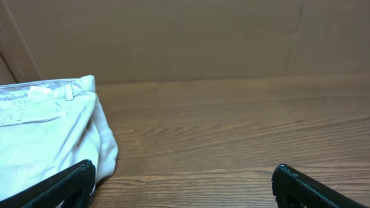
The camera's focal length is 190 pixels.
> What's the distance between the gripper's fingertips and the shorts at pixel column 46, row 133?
The fingertips are 11 in from the shorts at pixel column 46, row 133.
